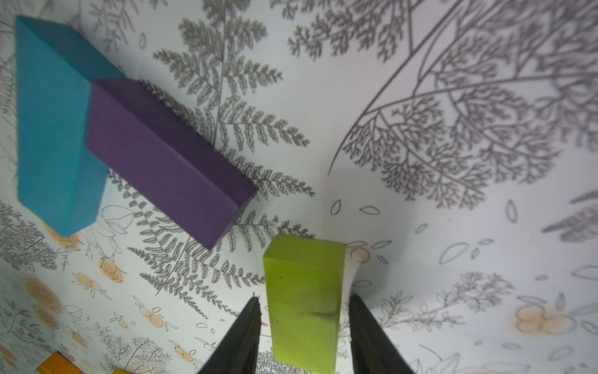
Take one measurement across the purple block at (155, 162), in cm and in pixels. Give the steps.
Physical size ≈ 3.0 cm
Edges: (135, 187), (187, 126)
Size in pixels = sqrt((187 - 135)^2 + (187 - 126)^2) = 80 px
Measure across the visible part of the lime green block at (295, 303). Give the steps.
Physical size ≈ 3.0 cm
Edges: (268, 301), (340, 307)
Size in pixels = sqrt((340 - 268)^2 + (307 - 301)^2) = 72 px
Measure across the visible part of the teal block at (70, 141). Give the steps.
Physical size ≈ 9.0 cm
Edges: (69, 27), (72, 233)
Size in pixels = sqrt((72 - 69)^2 + (233 - 27)^2) = 206 px
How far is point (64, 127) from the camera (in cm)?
7.8
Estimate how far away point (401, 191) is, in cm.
7.1
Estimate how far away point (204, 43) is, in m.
0.069
